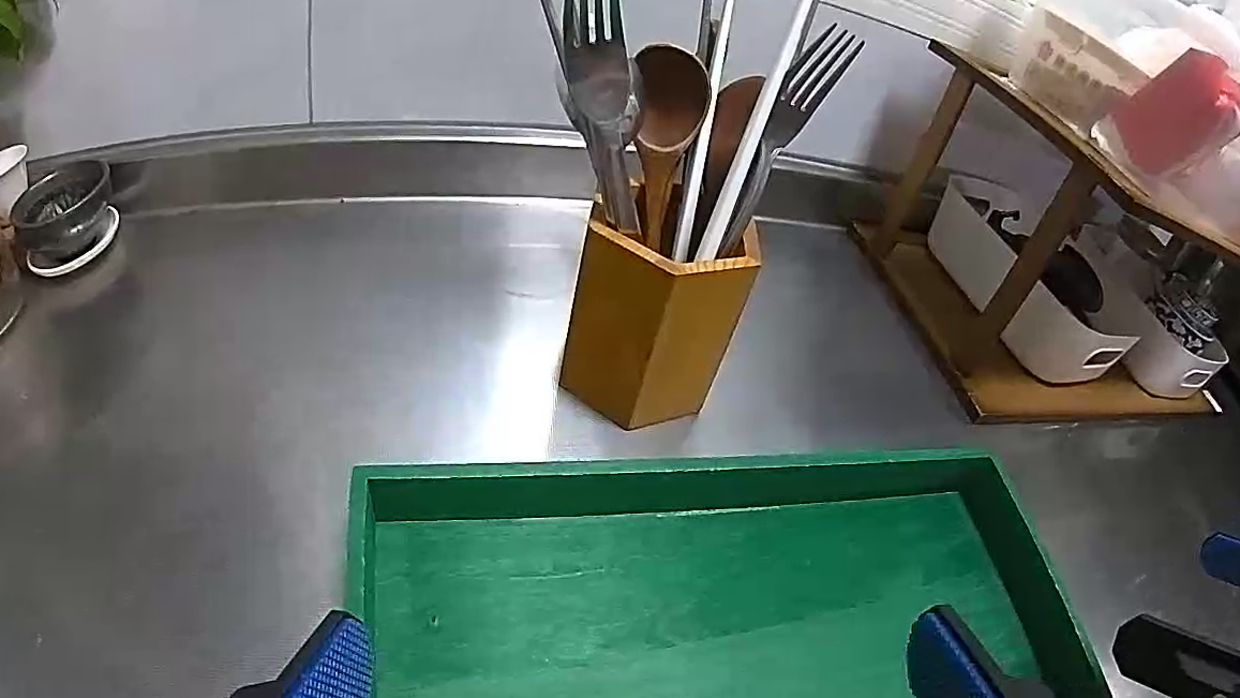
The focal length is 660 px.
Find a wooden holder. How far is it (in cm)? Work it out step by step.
Location: (652, 326)
Edge pixels: (572, 304), (732, 334)
Apparent span = √((732 − 572)² + (334 − 304)²) = 163 px
True span ≈ 7.7 cm
Depth = focal length × true span / apparent span = 660 × 7.7 / 163 = 31.2 cm
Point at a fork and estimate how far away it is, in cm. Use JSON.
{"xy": [592, 26], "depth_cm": 23.0}
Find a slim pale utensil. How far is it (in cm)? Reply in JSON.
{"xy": [801, 16], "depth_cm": 24.3}
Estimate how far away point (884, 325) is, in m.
0.460
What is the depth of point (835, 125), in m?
0.485
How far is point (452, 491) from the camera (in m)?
0.252
